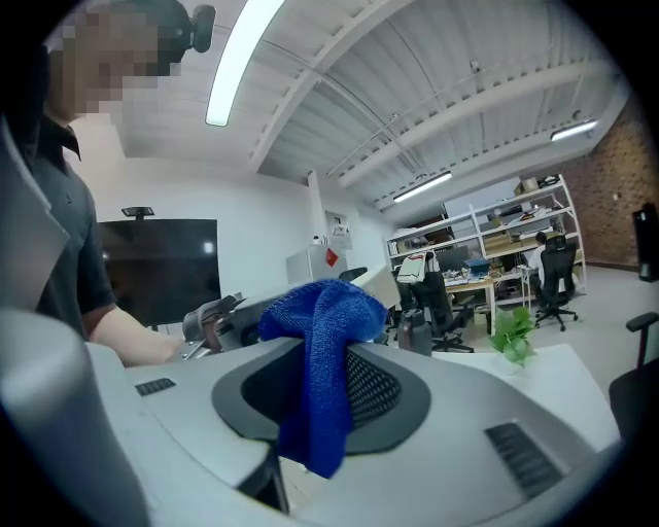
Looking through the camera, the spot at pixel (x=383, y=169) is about 2.48m away.
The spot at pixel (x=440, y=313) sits 1.33m from the camera.
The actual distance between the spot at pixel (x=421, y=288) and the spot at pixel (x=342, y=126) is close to 2.13m.
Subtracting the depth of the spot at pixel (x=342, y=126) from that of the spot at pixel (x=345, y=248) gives 0.78m.
